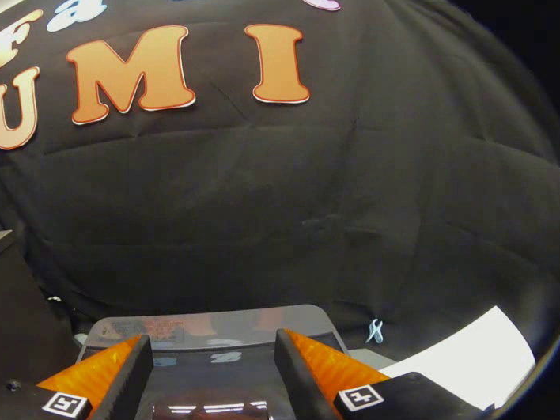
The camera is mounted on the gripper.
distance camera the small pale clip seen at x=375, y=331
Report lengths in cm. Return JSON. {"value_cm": 112.3}
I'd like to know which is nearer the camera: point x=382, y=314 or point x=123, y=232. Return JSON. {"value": "point x=123, y=232"}
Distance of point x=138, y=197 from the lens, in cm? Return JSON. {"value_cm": 66.4}
